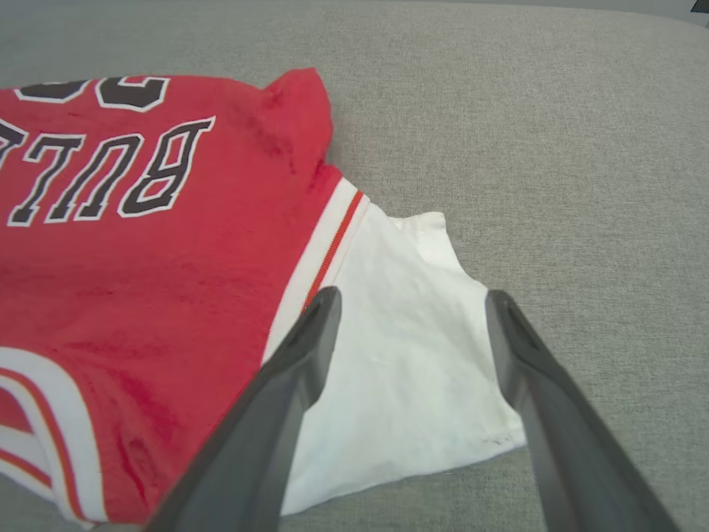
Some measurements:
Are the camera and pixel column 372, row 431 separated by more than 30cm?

nope

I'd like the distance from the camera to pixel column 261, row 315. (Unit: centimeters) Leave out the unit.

17.4

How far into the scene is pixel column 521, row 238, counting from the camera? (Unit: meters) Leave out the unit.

0.186

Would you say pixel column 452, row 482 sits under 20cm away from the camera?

yep

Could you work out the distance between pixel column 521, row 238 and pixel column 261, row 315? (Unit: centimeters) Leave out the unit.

13.9

